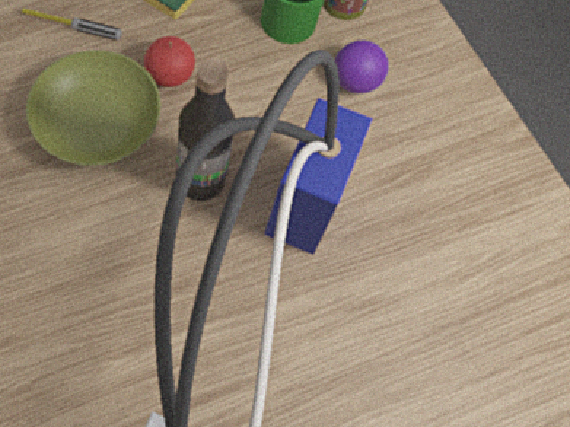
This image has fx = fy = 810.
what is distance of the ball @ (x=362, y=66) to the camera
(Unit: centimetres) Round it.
99
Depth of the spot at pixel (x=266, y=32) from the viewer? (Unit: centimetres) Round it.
107
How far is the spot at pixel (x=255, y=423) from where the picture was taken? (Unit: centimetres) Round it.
67
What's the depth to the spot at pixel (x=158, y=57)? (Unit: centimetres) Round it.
97
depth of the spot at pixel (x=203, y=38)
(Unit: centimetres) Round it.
105
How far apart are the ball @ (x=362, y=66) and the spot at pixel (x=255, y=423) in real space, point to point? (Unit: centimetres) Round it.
49
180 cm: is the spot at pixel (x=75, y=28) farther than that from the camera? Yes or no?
no
